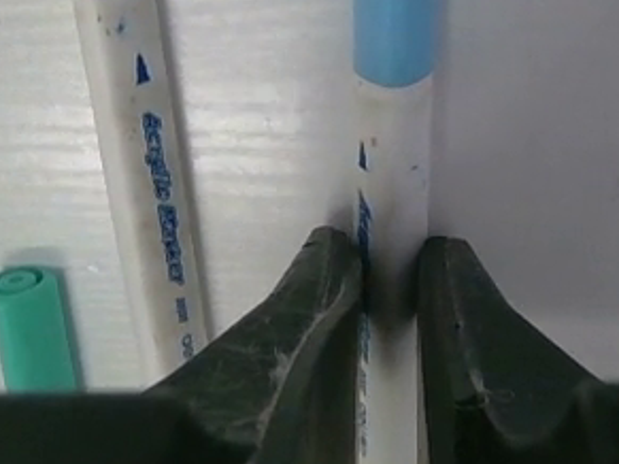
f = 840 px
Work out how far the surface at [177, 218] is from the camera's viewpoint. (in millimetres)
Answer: Its depth is about 151 millimetres.
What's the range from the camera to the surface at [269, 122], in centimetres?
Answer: Maybe 14.5 centimetres.
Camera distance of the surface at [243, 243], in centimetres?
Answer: Approximately 15.7 centimetres.
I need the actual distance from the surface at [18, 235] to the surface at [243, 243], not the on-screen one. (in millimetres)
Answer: Somewhere around 42 millimetres.
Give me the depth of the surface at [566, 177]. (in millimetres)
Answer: 142 millimetres, roughly.
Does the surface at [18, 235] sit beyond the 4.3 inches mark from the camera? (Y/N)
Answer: Y
